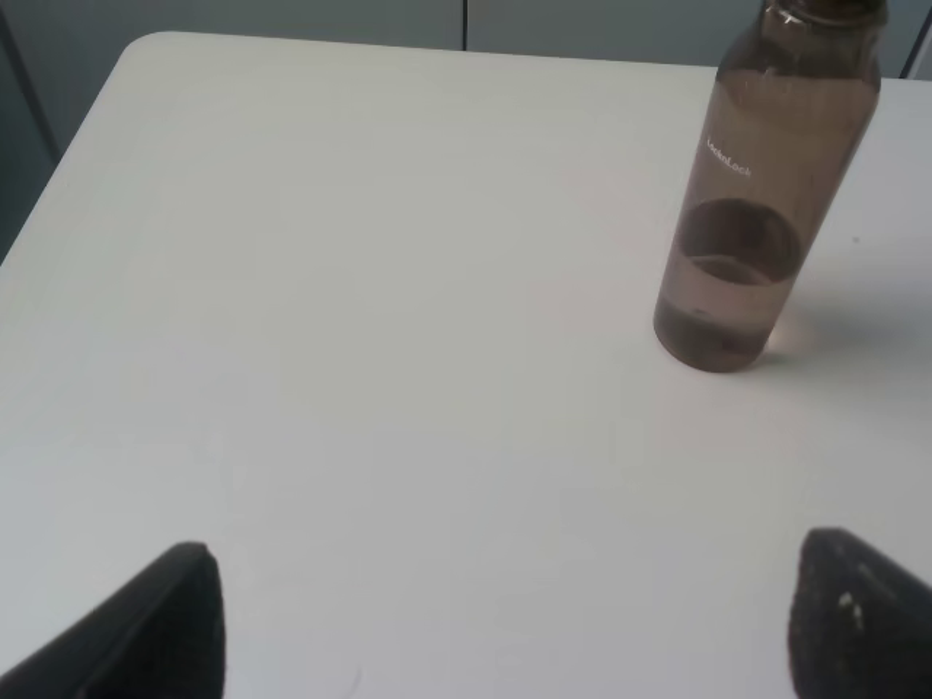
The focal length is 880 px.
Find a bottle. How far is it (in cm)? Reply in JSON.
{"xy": [757, 190], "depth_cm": 37.4}
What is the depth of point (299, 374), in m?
0.45
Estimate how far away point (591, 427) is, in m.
0.44
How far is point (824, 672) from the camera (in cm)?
10.1
